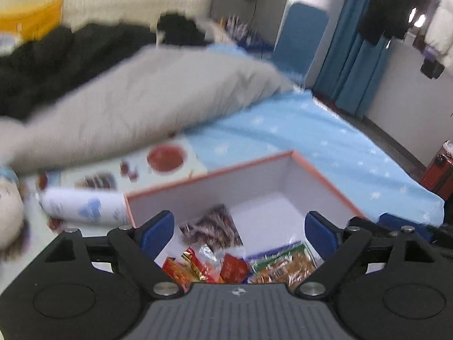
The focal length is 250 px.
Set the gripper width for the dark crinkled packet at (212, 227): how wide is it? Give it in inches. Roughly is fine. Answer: Around 4in across.
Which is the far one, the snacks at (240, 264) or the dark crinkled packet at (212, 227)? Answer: The dark crinkled packet is further.
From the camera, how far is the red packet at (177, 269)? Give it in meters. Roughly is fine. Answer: Depth: 0.32m.
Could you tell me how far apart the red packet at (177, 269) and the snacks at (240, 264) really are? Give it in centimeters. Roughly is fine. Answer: It's about 9cm.
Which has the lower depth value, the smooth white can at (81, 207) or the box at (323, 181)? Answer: The smooth white can is in front.
